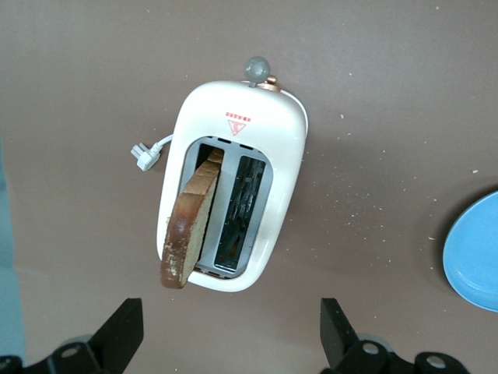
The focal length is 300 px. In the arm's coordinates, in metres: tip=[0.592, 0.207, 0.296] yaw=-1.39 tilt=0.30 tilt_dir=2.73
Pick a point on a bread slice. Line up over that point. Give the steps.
Bread slice: pixel (187, 225)
Going straight down, the gripper lands at: (265, 206)
Gap right in the image ≈ -0.053 m
Gap up in the image ≈ 0.009 m (measured in the arm's xy plane; from this camera angle, the point appears below the landing spot)
Image right, in the arm's axes = (cos(yaw), sin(yaw)) = (cos(-1.39), sin(-1.39)) = (0.180, -0.984)
Image up, in the arm's axes = (-sin(yaw), cos(yaw)) = (0.984, 0.180)
Move = gap right * image right + gap up * image up = -0.053 * (0.180, -0.984) + 0.009 * (0.984, 0.180) = (-0.001, 0.054) m
Goal = tip + move = (0.592, 0.207) + (-0.001, 0.054) = (0.591, 0.261) m
Length of the move = sqrt((-0.001)^2 + 0.054^2) = 0.054 m
Lined up before moving (within 0.02 m)? 0.054 >= 0.02, so no
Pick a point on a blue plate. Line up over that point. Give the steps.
Blue plate: pixel (471, 245)
Going straight down, the gripper lands at: (265, 206)
Gap right in the image ≈ 0.281 m
Gap up in the image ≈ -0.110 m
Image right, in the arm's axes = (cos(yaw), sin(yaw)) = (cos(-1.39), sin(-1.39)) = (0.180, -0.984)
Image up, in the arm's axes = (-sin(yaw), cos(yaw)) = (0.984, 0.180)
Move = gap right * image right + gap up * image up = 0.281 * (0.180, -0.984) + (-0.110) * (0.984, 0.180) = (-0.058, -0.296) m
Goal = tip + move = (0.592, 0.207) + (-0.058, -0.296) = (0.534, -0.089) m
Length of the move = sqrt((-0.058)^2 + (-0.296)^2) = 0.302 m
Lined up before moving (within 0.02 m)? 0.302 >= 0.02, so no
